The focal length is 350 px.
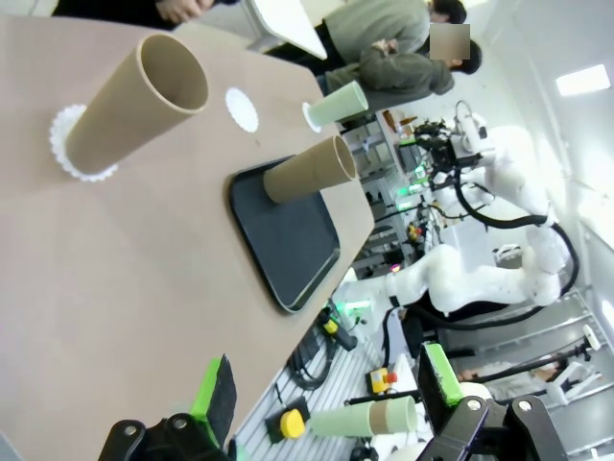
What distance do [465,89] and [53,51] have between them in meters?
5.111

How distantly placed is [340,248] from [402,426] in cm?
44.3

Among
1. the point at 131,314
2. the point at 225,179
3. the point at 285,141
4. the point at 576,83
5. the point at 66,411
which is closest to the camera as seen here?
the point at 66,411

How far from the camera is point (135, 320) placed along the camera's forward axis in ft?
1.159

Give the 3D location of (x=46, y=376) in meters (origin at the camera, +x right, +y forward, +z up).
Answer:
(-0.232, 0.239, -0.127)

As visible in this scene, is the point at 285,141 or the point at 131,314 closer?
the point at 131,314

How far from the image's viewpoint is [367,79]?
1508 mm

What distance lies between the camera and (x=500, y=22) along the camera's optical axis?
11.571 ft

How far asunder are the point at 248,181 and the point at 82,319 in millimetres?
356

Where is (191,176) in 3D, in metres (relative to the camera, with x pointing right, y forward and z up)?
(-0.156, 0.477, 0.088)

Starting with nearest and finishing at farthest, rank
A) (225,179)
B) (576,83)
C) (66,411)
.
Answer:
(66,411)
(225,179)
(576,83)

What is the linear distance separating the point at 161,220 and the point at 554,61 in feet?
13.823

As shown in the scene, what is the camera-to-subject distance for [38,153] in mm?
289

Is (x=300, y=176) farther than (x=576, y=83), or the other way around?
(x=576, y=83)

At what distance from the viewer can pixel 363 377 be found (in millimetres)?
1064

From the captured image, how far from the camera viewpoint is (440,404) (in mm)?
99

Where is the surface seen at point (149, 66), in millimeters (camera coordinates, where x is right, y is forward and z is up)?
(-141, 277, 159)

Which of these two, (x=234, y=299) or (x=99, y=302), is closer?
(x=99, y=302)

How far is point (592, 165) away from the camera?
103.02 inches

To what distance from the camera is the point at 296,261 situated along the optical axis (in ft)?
2.087

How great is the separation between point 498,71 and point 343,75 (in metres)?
3.956

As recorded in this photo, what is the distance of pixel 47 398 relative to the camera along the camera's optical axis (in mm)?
232

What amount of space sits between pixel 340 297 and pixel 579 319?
346.4 cm
